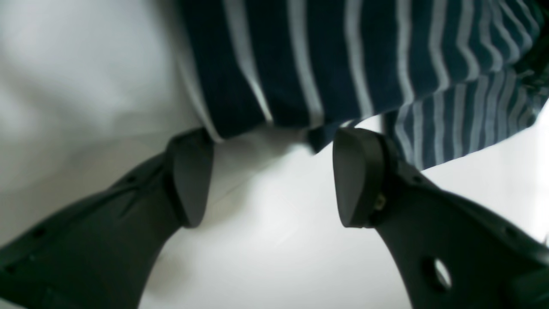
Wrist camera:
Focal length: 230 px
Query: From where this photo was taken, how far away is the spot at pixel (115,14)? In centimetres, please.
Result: I'd estimate 9.6 cm.
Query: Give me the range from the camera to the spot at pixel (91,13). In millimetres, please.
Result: I'd estimate 92 mm.
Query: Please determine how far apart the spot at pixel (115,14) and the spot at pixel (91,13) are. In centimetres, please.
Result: Just about 0.8 cm.
